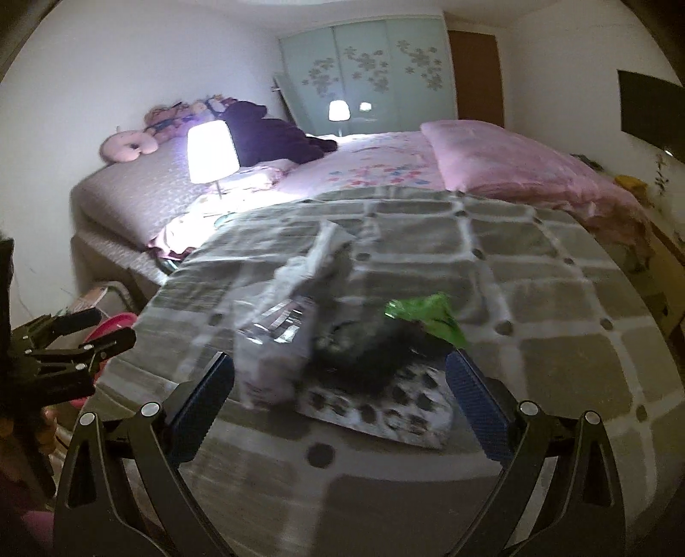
Input: Could you estimate how far the spot at pixel (442, 214) is from the camera? Roughly is fine. Tell me briefly.
Output: That's 330 mm.
Input: From where this photo was taken, how far away is the spot at pixel (279, 192)? Roughly is fine. Tell me briefly.
Output: I'd say 996 mm.
Input: What's the additional depth of the spot at pixel (369, 166) compared with the spot at pixel (415, 308)? Roughly is fine. Tell me briefly.
Output: 915 mm, approximately.
Input: Looking at this photo, is the spot at pixel (527, 132) or the spot at pixel (414, 154) farther from where the picture was taken? Tell me briefly.
Output: I think the spot at pixel (527, 132).
Input: Find the distance between the spot at pixel (443, 273) and the camera. Roughly is fine. Tell me briefly.
Output: Depth: 237 mm.
